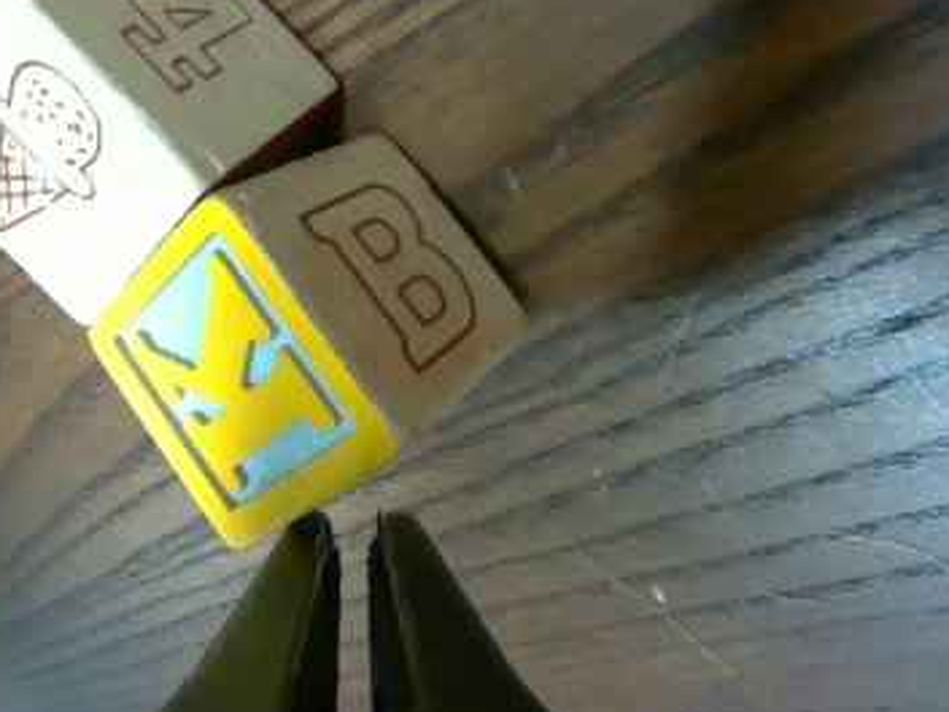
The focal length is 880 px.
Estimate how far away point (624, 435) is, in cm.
11.3
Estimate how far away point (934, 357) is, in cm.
9.1
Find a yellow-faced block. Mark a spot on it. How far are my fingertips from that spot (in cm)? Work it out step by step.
Where the fingertips would meet: pixel (346, 560), depth ≈ 9.5 cm
Yellow-faced block: pixel (316, 314), depth ≈ 8.6 cm
Forward = object depth - fingertip depth = 8.6 - 9.5 = -0.9 cm
Right of the fingertips ≈ -0.3 cm
Down from the fingertips ≈ -2.7 cm
Distance = √(forward² + right² + down²) = √((-0.9)² + (-0.3)² + (-2.7)²) = 2.9 cm
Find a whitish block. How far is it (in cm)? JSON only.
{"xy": [119, 76], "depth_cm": 8.8}
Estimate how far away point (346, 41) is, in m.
0.104
